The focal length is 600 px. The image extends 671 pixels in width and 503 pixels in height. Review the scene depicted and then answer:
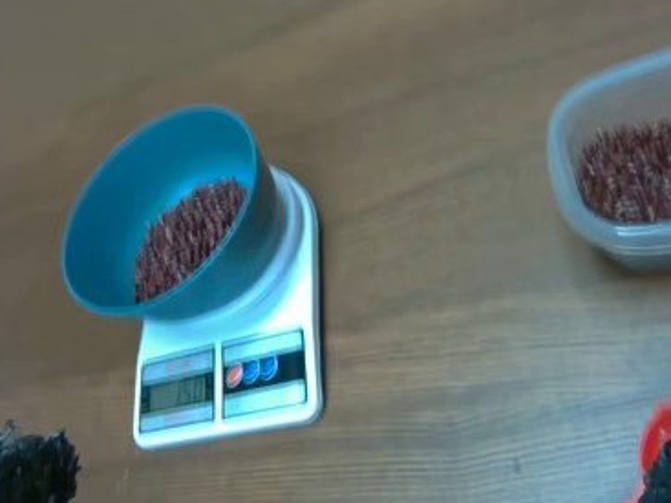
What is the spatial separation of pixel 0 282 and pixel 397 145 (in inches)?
17.90

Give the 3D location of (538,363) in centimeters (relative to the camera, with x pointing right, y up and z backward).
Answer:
(12.3, -6.7, -35.3)

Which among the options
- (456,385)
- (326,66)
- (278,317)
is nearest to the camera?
(456,385)

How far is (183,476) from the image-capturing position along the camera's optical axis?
42.7cm

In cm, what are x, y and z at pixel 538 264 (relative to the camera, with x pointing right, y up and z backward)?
(13.4, -0.8, -38.3)

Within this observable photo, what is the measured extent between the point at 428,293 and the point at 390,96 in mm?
201

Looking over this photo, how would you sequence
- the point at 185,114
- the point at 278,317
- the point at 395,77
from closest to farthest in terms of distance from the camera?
the point at 278,317 < the point at 185,114 < the point at 395,77

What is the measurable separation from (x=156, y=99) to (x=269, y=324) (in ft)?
1.246

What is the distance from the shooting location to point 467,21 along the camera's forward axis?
20.71 inches

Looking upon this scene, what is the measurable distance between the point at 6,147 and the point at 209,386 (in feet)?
1.815

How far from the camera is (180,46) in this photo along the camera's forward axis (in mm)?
676

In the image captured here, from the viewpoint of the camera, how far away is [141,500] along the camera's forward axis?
0.433 m

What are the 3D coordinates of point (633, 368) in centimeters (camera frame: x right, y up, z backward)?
(16.9, -6.6, -32.7)

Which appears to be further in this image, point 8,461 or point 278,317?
point 278,317

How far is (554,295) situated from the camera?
0.368m

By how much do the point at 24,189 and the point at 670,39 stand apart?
0.689 m

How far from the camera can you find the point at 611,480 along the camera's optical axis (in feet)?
1.004

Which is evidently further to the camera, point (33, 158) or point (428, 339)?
point (33, 158)

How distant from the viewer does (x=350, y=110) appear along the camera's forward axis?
535 mm

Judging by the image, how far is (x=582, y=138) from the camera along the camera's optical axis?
0.360 metres

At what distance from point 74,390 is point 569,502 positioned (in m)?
0.407

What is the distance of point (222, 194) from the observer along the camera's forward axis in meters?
0.476

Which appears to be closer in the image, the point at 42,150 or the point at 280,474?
the point at 280,474
